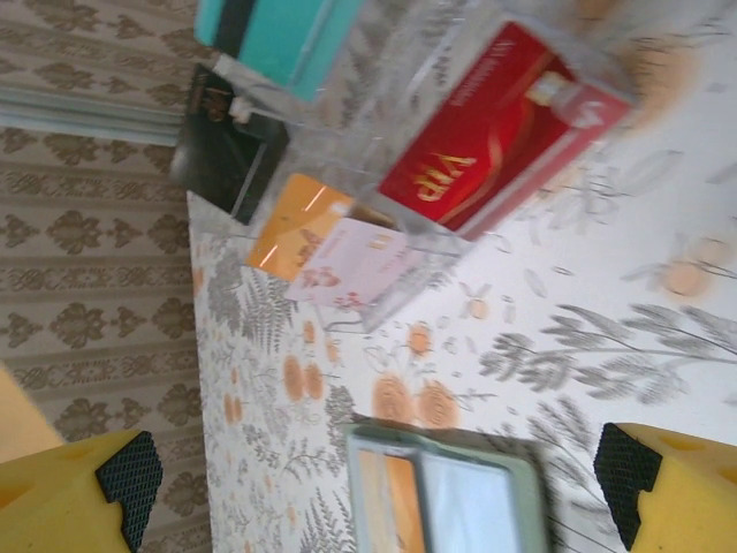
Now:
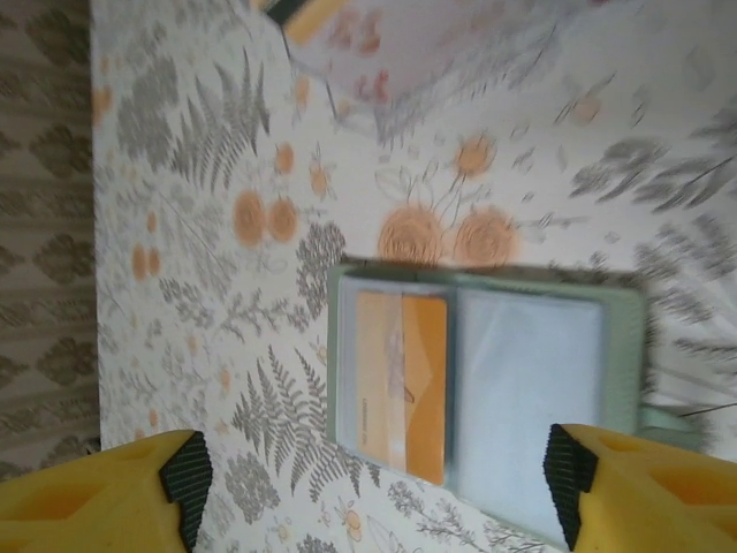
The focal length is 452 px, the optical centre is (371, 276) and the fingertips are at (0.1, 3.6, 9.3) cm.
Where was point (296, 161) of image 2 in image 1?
[316, 336]
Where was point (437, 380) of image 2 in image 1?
[416, 530]
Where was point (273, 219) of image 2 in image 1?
[307, 380]
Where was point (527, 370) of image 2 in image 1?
[471, 525]
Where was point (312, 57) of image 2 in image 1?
[296, 289]
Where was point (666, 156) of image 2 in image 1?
[532, 347]
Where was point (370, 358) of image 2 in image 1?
[372, 508]
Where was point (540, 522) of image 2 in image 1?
out of view
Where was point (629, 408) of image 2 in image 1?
out of view
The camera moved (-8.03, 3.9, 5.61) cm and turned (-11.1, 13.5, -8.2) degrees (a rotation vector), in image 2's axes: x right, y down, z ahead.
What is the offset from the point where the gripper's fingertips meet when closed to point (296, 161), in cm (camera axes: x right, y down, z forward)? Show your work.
In image 1: (316, 336)
Lens distortion: small
Corrected for the turn = (316, 336) rotated by (11.1, -13.5, 8.2) degrees = (201, 232)
Shift in x = 201 - 296 = -95 px
Pixels from centre = 201 - 371 = -170 px
Depth = (focal length * move right - pixels from centre * move ahead) / shift = (452 * (-8.03) - (-170) * 5.61) / (-95) = (-3629.56 - (-953.7)) / (-95) = -2675.86 / (-95) = 28.2 cm
Right of the camera = (x - centre x) * depth / focal length = (296 - 371) * 28.2 / 452 = -4.7 cm
Down from the camera = (y - centre y) * depth / focal length = (161 - 276) * 28.2 / 452 = -7.2 cm
From the fingertips = (right, down, depth) - fingertips = (-4.7, -7.2, 28.2) - (0.1, 3.6, 9.3) = (-4.8, -10.8, 18.9) cm
Between the fingers? no
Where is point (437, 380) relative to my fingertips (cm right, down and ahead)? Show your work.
In image 1: (416, 530)
Lens distortion: small
Corrected for the turn = (416, 530) rotated by (11.1, -13.5, 8.2) degrees = (281, 423)
Shift in x = 281 - 437 = -156 px
Pixels from centre = 281 - 371 = -90 px
Depth = (focal length * move right - pixels from centre * move ahead) / shift = (452 * (-8.03) - (-90) * 5.61) / (-156) = (-3629.56 - (-504.9)) / (-156) = -3124.66 / (-156) = 20.0 cm
Right of the camera = (x - centre x) * depth / focal length = (437 - 371) * 20.0 / 452 = 2.9 cm
Down from the camera = (y - centre y) * depth / focal length = (380 - 276) * 20.0 / 452 = 4.6 cm
From the fingertips = (right, down, depth) - fingertips = (2.9, 4.6, 20.0) - (0.1, 3.6, 9.3) = (2.8, 1.0, 10.7) cm
Between the fingers? no
